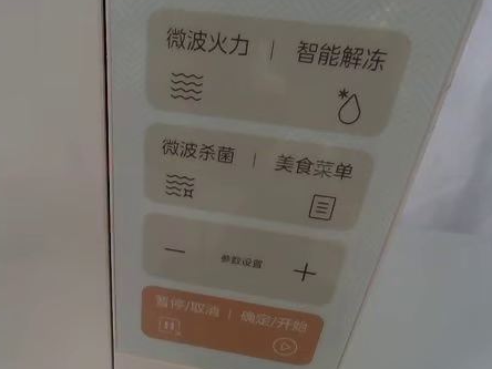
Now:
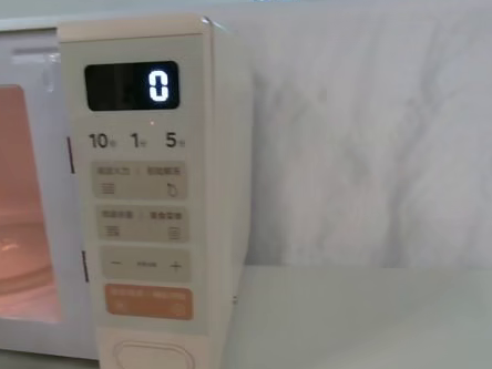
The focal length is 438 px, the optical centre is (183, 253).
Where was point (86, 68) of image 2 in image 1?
out of view
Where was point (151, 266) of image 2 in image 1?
[251, 266]
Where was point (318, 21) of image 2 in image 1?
out of view
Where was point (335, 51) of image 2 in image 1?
out of view
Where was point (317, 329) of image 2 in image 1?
[416, 332]
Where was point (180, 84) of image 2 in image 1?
out of view
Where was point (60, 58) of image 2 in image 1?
out of view
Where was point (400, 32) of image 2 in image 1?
out of view
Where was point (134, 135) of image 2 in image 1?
out of view
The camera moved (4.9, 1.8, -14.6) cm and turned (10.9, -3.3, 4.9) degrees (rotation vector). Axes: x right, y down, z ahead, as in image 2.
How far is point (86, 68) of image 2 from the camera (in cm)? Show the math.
In image 1: out of view, so can't triangulate
Depth by eye ≈ 23.4 cm
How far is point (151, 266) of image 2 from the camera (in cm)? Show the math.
In image 1: (251, 266)
Lens distortion: small
With the camera's turn undone = (251, 266) rotated by (-10.9, 3.3, -4.9) degrees = (284, 344)
Disparity in x = 284 − 151 = 133 px
Pixels from centre = 284 − 183 = 101 px
Depth = (focal length × move right − pixels from centre × move ahead) ÷ disparity = (438 × 4.9 − 101 × (-14.6)) ÷ 133 = (2146.2 − (-1474.6)) ÷ 133 = 3620.8 ÷ 133 = 27.2 cm
